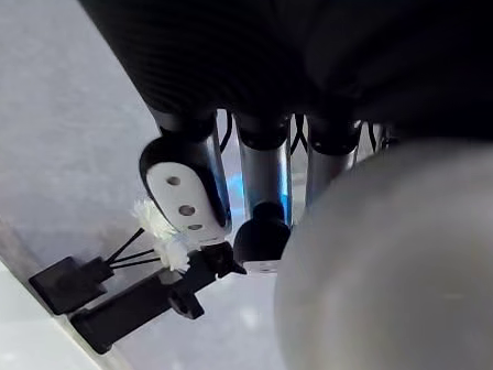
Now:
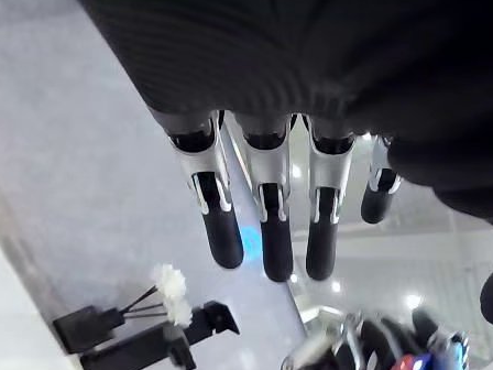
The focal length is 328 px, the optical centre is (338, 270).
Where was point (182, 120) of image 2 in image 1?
on the gripper
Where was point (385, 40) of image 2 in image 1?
on the gripper
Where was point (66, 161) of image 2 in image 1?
[8, 87]
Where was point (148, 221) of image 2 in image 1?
[119, 157]
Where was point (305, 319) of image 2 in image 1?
hidden
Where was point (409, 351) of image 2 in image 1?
out of view
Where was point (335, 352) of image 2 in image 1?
moved
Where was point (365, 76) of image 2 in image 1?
on the gripper
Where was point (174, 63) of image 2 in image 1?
on the gripper
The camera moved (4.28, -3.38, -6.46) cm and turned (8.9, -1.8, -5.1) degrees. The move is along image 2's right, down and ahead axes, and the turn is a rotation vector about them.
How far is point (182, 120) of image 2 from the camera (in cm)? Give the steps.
Match in image 1: it moves with the camera, so can't triangulate
Estimated depth ≈ 8.3 cm
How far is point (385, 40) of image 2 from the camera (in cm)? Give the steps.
Match in image 1: it moves with the camera, so can't triangulate
Estimated depth ≈ 4.8 cm
